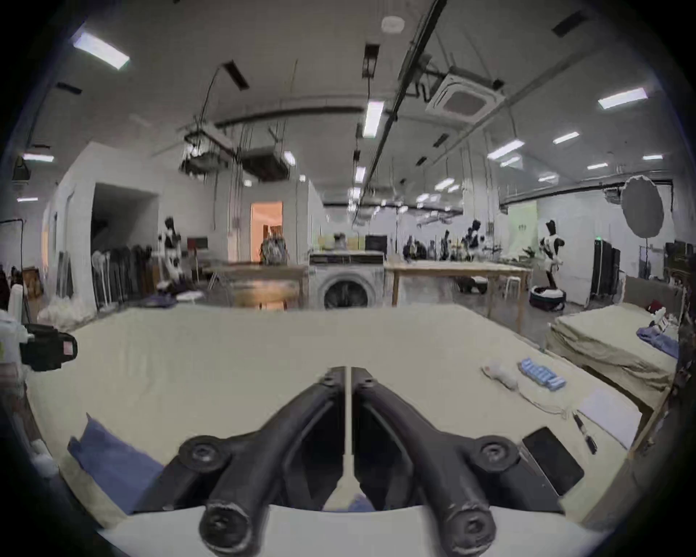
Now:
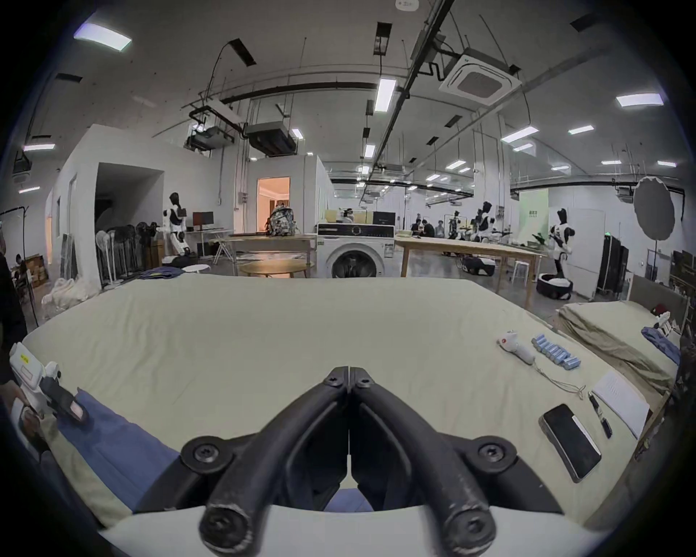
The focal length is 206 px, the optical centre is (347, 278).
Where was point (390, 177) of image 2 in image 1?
[381, 199]
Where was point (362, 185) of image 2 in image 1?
[354, 208]
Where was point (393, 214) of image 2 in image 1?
[385, 237]
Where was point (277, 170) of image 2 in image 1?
[270, 195]
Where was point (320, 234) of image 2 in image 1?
[311, 264]
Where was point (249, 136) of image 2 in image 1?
[242, 161]
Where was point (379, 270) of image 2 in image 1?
[370, 298]
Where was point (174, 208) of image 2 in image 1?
[169, 233]
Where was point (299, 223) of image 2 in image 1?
[292, 250]
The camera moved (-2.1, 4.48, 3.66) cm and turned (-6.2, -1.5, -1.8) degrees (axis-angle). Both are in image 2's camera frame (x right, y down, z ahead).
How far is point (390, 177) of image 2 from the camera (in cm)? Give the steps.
Match in image 1: (381, 199)
Lens distortion: too large to triangulate
Depth by eye ≈ 778.1 cm
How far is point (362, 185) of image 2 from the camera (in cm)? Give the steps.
Match in image 1: (354, 208)
Lens distortion: small
Without the rotation = (354, 208) rotated by (6.2, 1.5, 1.8) degrees = (362, 182)
Shift in y = 182 - 185 = -3 px, too small to triangulate
Depth by eye ≈ 782.3 cm
